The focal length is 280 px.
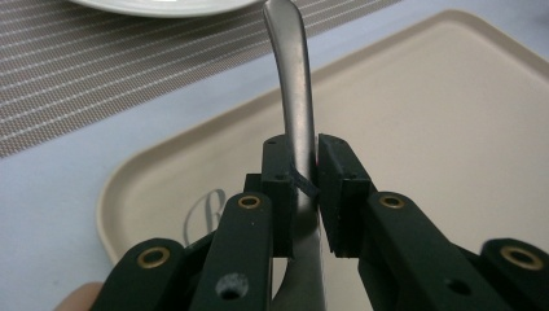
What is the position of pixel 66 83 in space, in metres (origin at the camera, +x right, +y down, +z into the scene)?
(-0.135, -0.047, 0.181)

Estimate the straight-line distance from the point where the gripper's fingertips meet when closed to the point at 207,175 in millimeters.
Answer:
68

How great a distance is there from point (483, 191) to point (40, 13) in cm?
34.3

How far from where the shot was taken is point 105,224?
0.421 ft

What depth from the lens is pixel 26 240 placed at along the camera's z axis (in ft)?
0.430

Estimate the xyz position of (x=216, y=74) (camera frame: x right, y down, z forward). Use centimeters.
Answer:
(-4.2, -6.0, 20.7)

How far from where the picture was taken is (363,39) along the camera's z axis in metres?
0.262

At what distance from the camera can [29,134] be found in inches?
6.23

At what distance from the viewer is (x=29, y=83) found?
17.6cm

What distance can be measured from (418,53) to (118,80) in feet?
0.824

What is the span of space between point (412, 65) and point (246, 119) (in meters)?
0.163

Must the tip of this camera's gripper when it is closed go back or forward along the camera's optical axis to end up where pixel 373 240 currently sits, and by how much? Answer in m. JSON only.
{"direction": "back", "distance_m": 0.040}

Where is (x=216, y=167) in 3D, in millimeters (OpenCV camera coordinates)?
(-33, 7, 163)

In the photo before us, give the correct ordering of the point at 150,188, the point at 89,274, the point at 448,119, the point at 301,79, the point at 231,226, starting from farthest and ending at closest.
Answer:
the point at 448,119 > the point at 150,188 > the point at 89,274 > the point at 301,79 > the point at 231,226

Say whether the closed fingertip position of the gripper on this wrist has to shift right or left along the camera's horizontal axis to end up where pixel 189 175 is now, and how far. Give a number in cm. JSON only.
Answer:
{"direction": "left", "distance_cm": 5.7}

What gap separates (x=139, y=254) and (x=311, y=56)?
0.214 m

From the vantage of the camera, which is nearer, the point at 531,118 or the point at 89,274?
the point at 89,274

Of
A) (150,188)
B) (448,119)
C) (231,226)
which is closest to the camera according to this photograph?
(231,226)

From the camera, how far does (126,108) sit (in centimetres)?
17.9

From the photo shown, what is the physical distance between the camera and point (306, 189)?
3.81 inches

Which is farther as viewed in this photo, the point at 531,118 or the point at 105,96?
the point at 531,118

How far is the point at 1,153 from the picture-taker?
0.493 feet

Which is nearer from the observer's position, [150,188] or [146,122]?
[150,188]

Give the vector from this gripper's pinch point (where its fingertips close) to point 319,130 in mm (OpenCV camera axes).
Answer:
(20, -19, 79)

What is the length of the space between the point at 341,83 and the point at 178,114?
4.86 inches

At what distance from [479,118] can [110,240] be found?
0.875ft

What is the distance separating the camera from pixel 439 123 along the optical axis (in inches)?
8.41
